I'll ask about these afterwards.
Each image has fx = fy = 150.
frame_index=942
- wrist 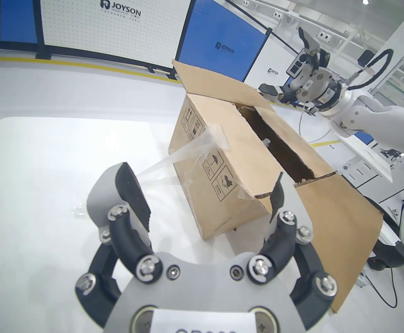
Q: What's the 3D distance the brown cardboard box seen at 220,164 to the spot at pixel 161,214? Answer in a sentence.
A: The straight-line distance between the brown cardboard box seen at 220,164 and the spot at pixel 161,214 is 15.7 cm.
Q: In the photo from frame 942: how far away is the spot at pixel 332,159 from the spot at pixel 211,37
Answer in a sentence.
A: The spot at pixel 211,37 and the spot at pixel 332,159 sit about 300.9 cm from each other.
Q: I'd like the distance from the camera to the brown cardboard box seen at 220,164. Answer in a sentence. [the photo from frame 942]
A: The brown cardboard box seen at 220,164 appears at a camera distance of 22.2 cm.
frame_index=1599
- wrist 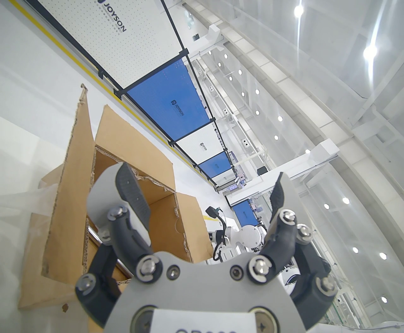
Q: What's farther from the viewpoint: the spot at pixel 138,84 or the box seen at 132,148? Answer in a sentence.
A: For the spot at pixel 138,84 versus the box seen at 132,148, the deeper object is the spot at pixel 138,84.
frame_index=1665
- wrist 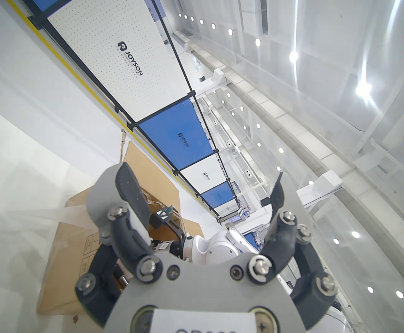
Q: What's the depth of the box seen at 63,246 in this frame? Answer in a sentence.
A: In camera coordinates, the box seen at 63,246 has a depth of 27.1 cm.
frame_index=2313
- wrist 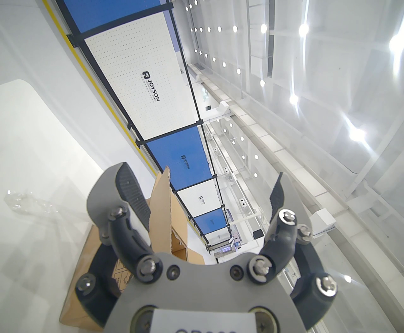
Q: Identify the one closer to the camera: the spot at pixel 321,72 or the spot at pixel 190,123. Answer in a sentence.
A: Of the spot at pixel 190,123 and the spot at pixel 321,72, the one nearer the lens is the spot at pixel 190,123.
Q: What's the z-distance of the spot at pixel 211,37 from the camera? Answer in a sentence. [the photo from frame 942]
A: The distance between the lens and the spot at pixel 211,37 is 210.4 cm.
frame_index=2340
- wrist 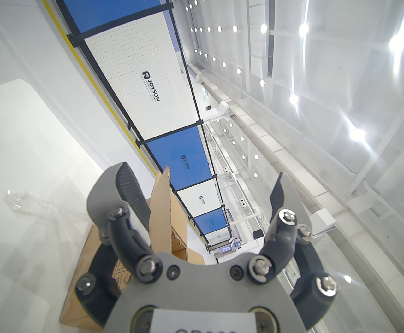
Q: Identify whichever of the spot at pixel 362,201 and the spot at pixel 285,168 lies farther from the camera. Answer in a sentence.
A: Between the spot at pixel 362,201 and the spot at pixel 285,168, the object deeper in the scene is the spot at pixel 285,168.
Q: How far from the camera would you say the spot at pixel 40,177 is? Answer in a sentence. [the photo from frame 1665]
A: The camera sees the spot at pixel 40,177 at a depth of 31.8 cm.
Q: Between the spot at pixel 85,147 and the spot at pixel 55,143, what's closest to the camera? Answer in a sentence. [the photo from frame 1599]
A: For the spot at pixel 85,147 versus the spot at pixel 55,143, closer to the camera is the spot at pixel 85,147.
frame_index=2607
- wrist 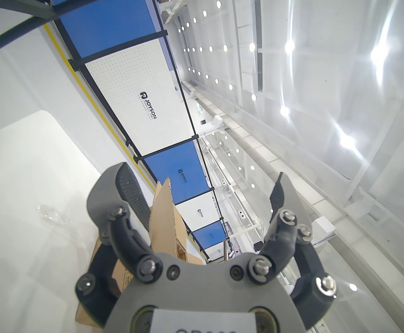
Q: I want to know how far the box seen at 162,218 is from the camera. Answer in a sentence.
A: The camera is separated from the box seen at 162,218 by 33.9 cm.
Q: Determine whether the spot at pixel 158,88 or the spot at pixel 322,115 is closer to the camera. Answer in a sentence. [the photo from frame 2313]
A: Of the spot at pixel 158,88 and the spot at pixel 322,115, the camera is closer to the spot at pixel 158,88.
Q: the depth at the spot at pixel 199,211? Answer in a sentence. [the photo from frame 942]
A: The camera is separated from the spot at pixel 199,211 by 28.6 cm.
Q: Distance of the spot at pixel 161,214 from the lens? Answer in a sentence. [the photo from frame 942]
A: From where the picture was taken, the spot at pixel 161,214 is about 28.7 cm away.
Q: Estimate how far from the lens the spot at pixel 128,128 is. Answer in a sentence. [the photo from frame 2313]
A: The camera is separated from the spot at pixel 128,128 by 232.7 cm.
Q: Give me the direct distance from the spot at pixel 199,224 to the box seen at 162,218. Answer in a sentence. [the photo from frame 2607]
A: Taking depth into account, the spot at pixel 199,224 and the box seen at 162,218 are 433.3 cm apart.
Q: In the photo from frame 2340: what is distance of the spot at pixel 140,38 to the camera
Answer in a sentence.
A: The spot at pixel 140,38 has a depth from the camera of 168.2 cm.
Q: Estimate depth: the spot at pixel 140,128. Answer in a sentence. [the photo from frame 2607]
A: The camera is separated from the spot at pixel 140,128 by 233.9 cm.
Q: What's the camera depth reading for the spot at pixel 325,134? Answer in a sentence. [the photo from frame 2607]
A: The image puts the spot at pixel 325,134 at a depth of 702.6 cm.
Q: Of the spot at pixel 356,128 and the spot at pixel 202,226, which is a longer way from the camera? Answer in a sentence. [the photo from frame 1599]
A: Checking the spot at pixel 356,128 against the spot at pixel 202,226, the farther from the camera turns out to be the spot at pixel 356,128.
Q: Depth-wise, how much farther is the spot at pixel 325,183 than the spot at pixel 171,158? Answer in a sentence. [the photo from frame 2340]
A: Measured from the camera, the spot at pixel 325,183 sits behind the spot at pixel 171,158 by 451.9 cm.
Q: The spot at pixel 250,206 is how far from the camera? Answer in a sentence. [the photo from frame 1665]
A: The spot at pixel 250,206 appears at a camera distance of 823.4 cm.
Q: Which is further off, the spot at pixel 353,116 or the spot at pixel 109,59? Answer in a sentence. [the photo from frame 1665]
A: Of the spot at pixel 353,116 and the spot at pixel 109,59, the more remote from the camera is the spot at pixel 353,116.
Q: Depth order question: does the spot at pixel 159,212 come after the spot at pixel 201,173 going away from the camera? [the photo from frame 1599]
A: no
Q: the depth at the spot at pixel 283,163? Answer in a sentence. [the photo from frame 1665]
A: The spot at pixel 283,163 lies at roughly 861.1 cm from the camera.
